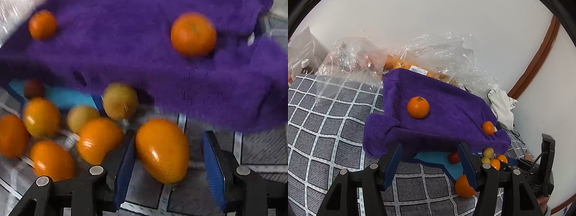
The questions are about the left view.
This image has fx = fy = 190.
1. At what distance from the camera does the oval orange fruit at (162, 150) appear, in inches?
~3.8in
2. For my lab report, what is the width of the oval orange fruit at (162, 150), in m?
~0.030m
